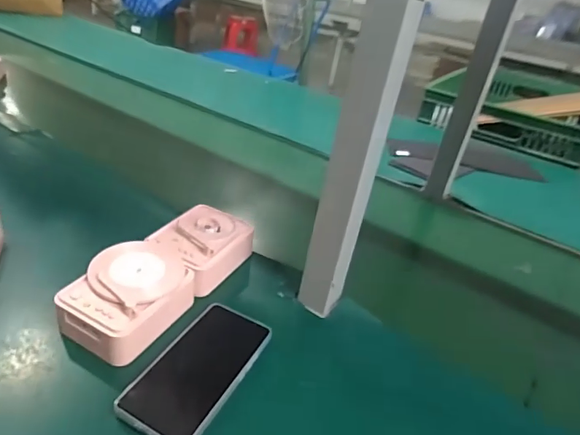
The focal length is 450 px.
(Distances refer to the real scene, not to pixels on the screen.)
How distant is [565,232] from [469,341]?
0.61 m

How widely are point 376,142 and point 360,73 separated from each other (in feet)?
0.22

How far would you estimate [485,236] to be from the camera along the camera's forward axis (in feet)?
2.79

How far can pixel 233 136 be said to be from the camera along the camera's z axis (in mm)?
1641

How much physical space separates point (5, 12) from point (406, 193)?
6.376 feet

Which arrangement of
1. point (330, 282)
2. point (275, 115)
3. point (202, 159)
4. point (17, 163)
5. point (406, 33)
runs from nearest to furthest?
point (406, 33)
point (330, 282)
point (17, 163)
point (202, 159)
point (275, 115)

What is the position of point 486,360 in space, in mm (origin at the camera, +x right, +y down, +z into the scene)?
(257, 189, 630)

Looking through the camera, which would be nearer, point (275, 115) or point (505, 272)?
point (505, 272)

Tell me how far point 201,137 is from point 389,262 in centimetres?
102.8

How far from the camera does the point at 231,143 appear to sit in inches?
65.11

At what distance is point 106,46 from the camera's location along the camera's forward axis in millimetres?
1745

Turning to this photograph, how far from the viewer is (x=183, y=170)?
3.260ft

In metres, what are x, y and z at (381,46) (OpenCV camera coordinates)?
(0.078, -0.148, 0.399)

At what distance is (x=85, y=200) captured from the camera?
2.971 ft

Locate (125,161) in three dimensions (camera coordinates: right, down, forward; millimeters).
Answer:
(-352, -120, 935)

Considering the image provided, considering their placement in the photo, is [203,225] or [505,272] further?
[505,272]

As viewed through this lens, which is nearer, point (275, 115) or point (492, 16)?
point (492, 16)

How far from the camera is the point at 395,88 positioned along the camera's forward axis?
0.42 m

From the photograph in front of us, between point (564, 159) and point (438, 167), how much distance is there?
0.64 m

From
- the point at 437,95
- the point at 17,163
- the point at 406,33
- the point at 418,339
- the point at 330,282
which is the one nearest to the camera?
the point at 406,33

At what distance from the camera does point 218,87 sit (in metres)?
1.61

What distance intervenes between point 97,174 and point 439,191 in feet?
2.24

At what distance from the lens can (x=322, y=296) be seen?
0.53m
